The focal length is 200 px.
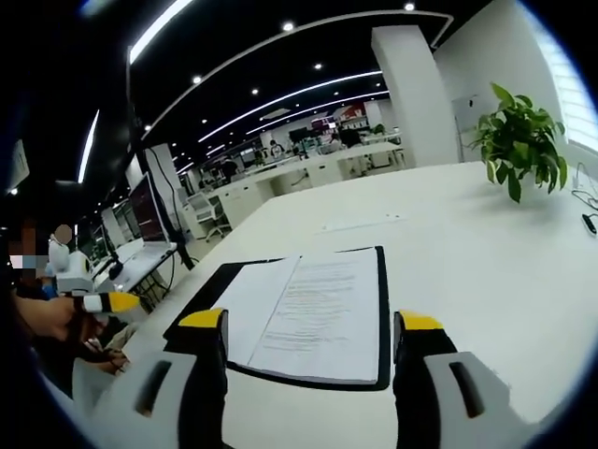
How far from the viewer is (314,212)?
77.1 cm

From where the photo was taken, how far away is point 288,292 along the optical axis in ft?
1.237

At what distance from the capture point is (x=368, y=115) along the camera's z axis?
5.353 metres

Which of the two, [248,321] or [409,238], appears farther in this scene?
[409,238]

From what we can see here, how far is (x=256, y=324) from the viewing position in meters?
0.319

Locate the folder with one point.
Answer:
[382, 310]

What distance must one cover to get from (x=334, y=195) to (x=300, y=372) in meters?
0.798

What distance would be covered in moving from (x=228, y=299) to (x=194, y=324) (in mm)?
336

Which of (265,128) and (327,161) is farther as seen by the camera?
(265,128)

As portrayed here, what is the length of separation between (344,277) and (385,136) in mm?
5161

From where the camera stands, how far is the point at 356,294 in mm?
317

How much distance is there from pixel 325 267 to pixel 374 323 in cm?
17.8

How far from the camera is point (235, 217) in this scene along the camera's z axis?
2.914 m

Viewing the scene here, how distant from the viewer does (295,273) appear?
0.427m

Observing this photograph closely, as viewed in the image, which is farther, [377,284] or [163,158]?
[163,158]

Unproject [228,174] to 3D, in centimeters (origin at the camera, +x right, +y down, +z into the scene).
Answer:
(-205.5, -144.3, 475.9)

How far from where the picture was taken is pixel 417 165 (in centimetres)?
231.9

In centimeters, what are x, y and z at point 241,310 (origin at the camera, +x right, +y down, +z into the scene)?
(-13.4, 16.6, 36.7)
